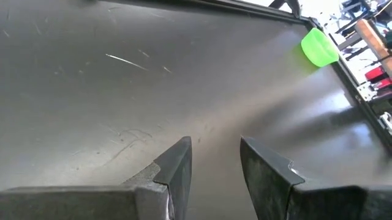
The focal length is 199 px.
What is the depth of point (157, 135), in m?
0.218
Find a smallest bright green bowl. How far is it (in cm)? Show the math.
Position in the image: (318, 46)
Edges: (306, 34), (331, 62)
Apparent span = sqrt((331 - 306)**2 + (62 - 34)**2) = 38 px
Physical span ~ 9.3 cm
Distance = focal length * physical span / apparent span = 199 * 9.3 / 38 = 48.7 cm
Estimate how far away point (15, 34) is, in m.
0.194
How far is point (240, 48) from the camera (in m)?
0.369
